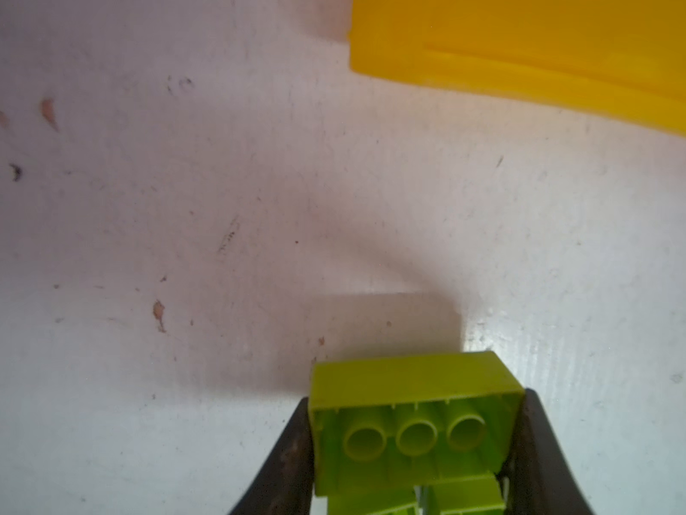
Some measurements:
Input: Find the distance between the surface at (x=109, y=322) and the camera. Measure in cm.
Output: 10.6 cm
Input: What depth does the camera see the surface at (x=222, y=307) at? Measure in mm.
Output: 105 mm
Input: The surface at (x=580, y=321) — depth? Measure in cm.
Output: 10.7 cm
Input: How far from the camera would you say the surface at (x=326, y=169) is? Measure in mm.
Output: 95 mm
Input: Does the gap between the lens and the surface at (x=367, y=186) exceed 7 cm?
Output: yes
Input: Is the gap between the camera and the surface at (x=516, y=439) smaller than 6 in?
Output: yes
